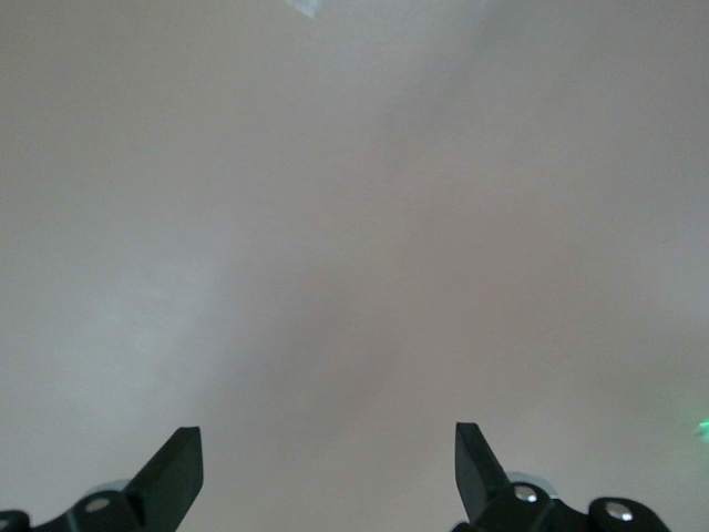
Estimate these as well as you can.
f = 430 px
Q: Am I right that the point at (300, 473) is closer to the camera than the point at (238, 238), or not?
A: No
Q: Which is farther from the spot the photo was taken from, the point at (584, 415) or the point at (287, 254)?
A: point at (584, 415)
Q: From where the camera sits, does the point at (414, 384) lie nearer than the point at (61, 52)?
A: No
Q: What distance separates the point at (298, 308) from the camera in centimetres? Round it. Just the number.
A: 42
